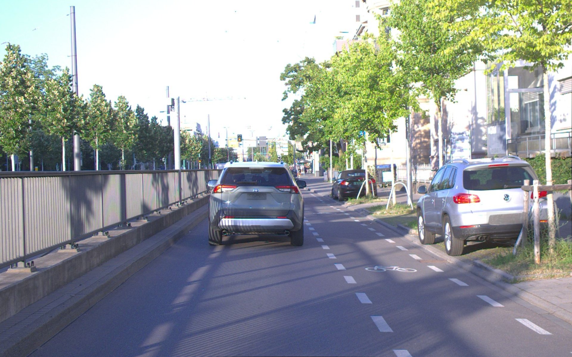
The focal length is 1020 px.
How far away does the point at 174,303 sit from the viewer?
11.5 m

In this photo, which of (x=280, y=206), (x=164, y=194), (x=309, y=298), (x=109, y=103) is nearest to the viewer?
(x=309, y=298)

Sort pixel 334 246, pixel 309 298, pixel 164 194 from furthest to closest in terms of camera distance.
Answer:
pixel 164 194
pixel 334 246
pixel 309 298

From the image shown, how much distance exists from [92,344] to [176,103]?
65.4ft

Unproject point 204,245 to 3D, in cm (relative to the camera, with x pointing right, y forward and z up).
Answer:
(-154, 1977, -135)

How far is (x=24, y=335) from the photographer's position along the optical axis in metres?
8.34

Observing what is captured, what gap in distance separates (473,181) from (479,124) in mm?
28645

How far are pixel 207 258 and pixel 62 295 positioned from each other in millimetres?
6595

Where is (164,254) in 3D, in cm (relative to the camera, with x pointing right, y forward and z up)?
(-200, 1714, -133)

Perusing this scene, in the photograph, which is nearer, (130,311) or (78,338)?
(78,338)

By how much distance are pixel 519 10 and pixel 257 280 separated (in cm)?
553

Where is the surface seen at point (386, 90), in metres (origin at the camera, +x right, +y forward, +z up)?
(3.44, 34.12, 2.81)

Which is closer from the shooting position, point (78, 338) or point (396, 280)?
point (78, 338)

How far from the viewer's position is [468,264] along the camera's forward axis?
54.5ft

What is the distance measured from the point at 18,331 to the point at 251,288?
483 centimetres

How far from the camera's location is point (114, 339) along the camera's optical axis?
9.05 meters

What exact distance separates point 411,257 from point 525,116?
22.4 metres

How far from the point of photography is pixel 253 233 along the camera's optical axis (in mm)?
18825

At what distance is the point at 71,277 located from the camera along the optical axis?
11.5 meters

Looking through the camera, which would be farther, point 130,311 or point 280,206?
point 280,206

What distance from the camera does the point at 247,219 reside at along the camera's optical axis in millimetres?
18672

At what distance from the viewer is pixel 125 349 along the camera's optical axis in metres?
8.60

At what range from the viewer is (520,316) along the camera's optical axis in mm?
10881
